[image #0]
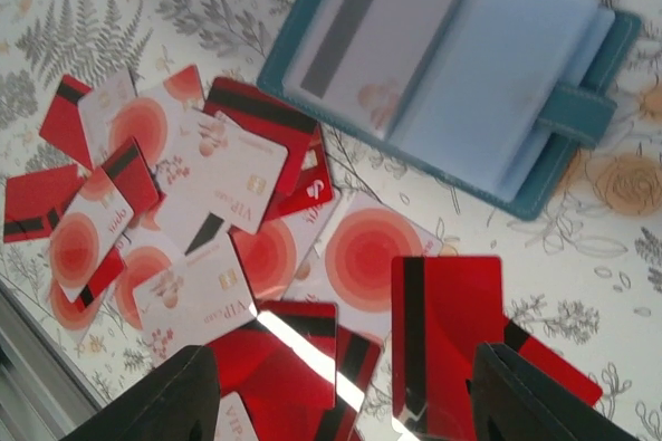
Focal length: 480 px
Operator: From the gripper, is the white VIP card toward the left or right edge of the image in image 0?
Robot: left
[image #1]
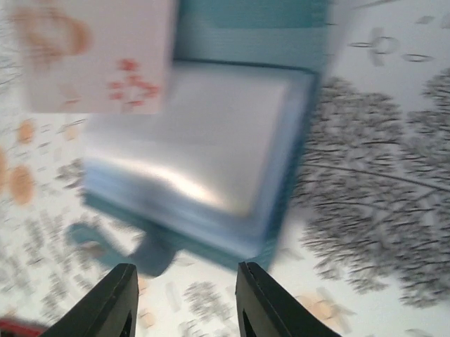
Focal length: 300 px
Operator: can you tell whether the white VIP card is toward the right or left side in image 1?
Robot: left
